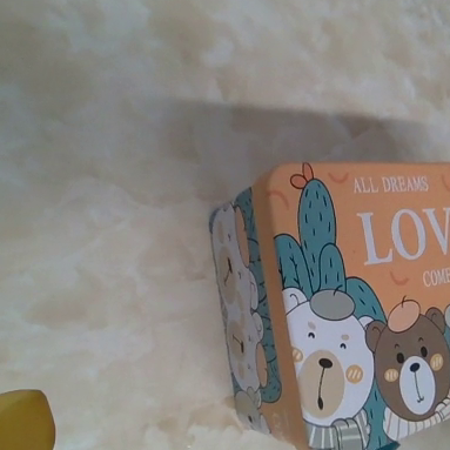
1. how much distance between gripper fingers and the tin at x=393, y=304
Around 5.3 inches, I'd say.
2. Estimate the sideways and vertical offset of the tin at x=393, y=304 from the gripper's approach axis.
Shift 2.0 inches to the right and 1.8 inches down.
